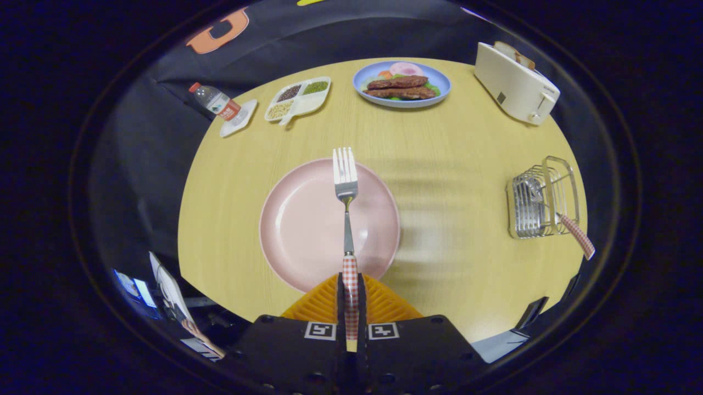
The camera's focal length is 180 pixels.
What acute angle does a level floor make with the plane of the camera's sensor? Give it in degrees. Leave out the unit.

19

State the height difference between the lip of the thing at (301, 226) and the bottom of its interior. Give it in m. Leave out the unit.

0.022

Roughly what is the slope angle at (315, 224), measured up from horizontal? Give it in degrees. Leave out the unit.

2

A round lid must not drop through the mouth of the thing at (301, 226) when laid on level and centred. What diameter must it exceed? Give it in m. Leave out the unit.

0.190

